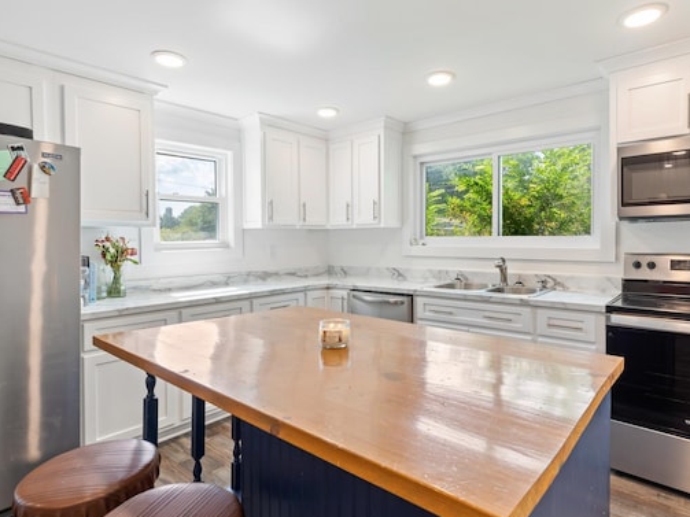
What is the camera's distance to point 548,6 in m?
1.97

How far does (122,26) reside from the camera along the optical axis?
2.23 meters

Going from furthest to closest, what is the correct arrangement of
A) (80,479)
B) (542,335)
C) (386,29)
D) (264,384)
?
(542,335), (386,29), (80,479), (264,384)

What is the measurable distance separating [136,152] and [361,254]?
2174 mm

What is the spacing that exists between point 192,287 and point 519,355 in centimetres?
288

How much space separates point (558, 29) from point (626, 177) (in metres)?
0.89

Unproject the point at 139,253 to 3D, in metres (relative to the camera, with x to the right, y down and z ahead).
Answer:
(-1.50, -0.04, 3.32)

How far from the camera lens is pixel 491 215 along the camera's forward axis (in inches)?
141

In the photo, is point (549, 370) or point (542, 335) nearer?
point (549, 370)

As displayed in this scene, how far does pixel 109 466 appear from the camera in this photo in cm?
135

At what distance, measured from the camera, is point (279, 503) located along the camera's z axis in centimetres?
131

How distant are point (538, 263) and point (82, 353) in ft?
9.82

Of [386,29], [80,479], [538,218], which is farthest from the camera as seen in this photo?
[538,218]

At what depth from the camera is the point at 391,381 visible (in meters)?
1.11

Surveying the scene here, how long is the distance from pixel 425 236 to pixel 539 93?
1.46 metres

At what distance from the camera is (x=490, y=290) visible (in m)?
3.23

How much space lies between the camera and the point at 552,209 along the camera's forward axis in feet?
10.7

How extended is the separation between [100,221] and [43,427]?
1.21m

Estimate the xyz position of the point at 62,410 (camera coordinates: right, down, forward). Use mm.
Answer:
(-1383, 751, 2227)

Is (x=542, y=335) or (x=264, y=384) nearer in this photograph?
(x=264, y=384)

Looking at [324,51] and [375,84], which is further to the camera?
[375,84]

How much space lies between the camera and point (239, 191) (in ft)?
12.9

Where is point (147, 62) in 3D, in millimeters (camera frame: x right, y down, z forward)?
(-1135, -1131, 2650)
